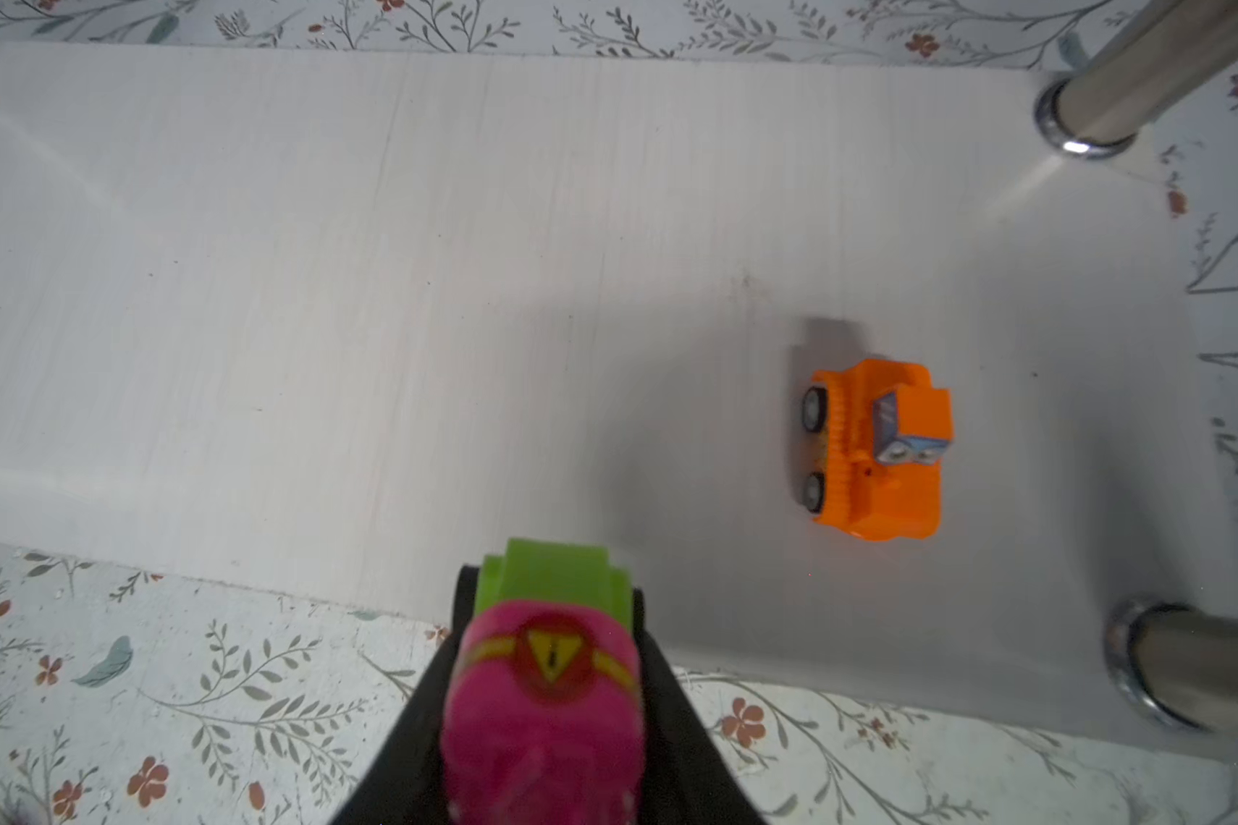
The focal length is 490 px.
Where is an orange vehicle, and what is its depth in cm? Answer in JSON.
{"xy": [876, 413], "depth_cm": 12.4}
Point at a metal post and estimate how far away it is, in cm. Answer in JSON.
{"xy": [1122, 93], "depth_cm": 14.9}
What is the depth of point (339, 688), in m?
0.204
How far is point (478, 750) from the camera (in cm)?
6.1
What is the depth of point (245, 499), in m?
0.160
